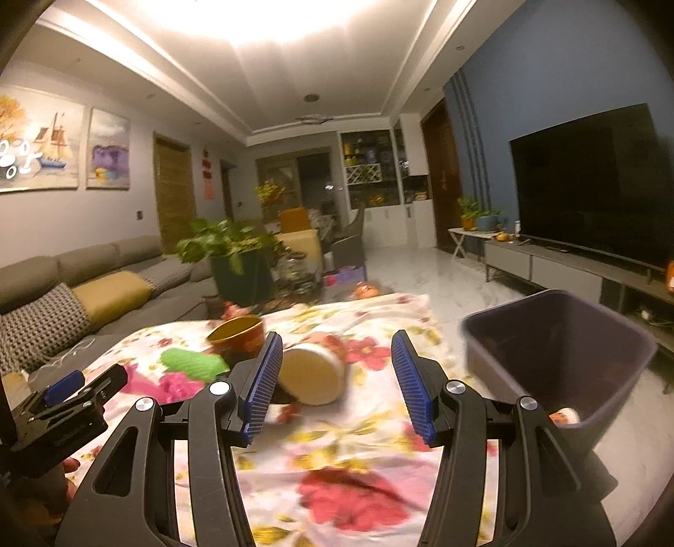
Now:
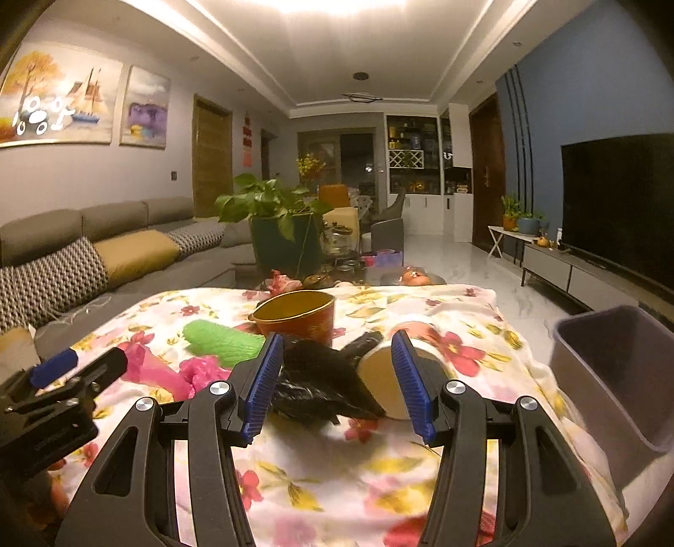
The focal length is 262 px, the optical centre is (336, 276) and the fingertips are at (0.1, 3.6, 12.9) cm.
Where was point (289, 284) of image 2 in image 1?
[238, 312]
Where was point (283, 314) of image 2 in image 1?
[226, 335]
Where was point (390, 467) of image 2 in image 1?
[304, 438]
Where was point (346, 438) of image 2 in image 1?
[277, 421]
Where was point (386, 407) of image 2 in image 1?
[300, 396]
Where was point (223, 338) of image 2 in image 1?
[191, 360]
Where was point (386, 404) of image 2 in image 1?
[300, 394]
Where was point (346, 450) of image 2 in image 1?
[276, 429]
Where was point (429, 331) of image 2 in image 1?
[328, 338]
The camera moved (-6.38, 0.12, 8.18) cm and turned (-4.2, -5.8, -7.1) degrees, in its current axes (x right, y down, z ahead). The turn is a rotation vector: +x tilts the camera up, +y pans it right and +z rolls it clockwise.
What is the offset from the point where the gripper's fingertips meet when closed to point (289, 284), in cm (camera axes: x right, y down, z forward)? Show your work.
In image 1: (238, 312)
Lens distortion: too large to triangulate
Estimated depth ≈ 36.1 cm
Right of the camera = (x − centre x) × depth / focal length = (289 − 336) × 36.1 / 262 = -6.5 cm
Down from the camera = (y − centre y) × depth / focal length = (284 − 276) × 36.1 / 262 = 1.1 cm
From the fingertips = (right, down, depth) − fingertips = (-6.5, 1.1, 36.1) − (0.1, 3.6, 12.9) = (-6.6, -2.5, 23.2) cm
Is that point where the fingertips would close? no
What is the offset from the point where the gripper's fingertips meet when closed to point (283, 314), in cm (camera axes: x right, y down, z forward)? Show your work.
In image 1: (226, 335)
Lens distortion: too large to triangulate
Estimated depth ≈ 26.6 cm
Right of the camera = (x − centre x) × depth / focal length = (283 − 336) × 26.6 / 262 = -5.4 cm
Down from the camera = (y − centre y) × depth / focal length = (314 − 276) × 26.6 / 262 = 3.9 cm
From the fingertips = (right, down, depth) − fingertips = (-5.4, 3.9, 26.6) − (0.1, 3.6, 12.9) = (-5.5, 0.3, 13.7) cm
Is that point where the fingertips would close? no
